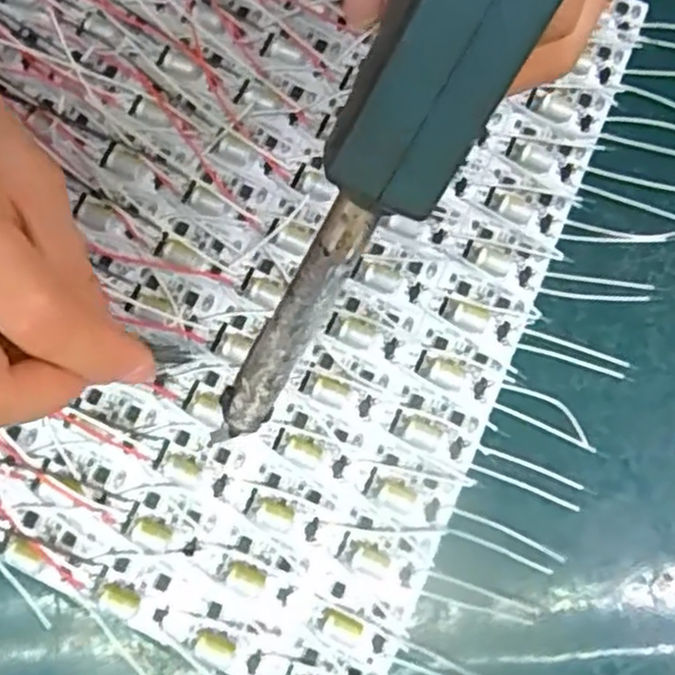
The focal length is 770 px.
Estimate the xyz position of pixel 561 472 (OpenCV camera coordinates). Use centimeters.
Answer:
(7.9, 4.5, 27.4)

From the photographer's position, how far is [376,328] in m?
0.28

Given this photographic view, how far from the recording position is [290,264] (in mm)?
283

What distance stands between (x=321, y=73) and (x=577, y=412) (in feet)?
0.53

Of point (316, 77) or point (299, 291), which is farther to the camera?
point (316, 77)

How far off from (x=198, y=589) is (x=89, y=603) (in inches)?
1.42

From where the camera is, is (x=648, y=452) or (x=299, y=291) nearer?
(x=299, y=291)

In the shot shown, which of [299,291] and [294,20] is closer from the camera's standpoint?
[299,291]

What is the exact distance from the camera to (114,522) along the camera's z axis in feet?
0.90

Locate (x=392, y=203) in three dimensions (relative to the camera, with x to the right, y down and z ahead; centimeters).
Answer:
(1.3, -3.1, 17.0)

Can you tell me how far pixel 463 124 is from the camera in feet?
0.52

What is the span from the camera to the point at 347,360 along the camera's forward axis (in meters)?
0.28

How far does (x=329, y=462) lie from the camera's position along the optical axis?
0.28 m

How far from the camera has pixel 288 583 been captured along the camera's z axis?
27.0 cm

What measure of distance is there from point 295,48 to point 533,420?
0.543 ft

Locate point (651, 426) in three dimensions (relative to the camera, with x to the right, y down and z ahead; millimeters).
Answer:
(113, 30, 278)

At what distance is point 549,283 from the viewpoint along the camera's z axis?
0.28 m

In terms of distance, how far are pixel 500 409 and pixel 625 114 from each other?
4.95 inches

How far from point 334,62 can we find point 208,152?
6.2 centimetres

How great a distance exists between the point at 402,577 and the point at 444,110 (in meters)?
0.17

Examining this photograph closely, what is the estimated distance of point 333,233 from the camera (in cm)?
18.6
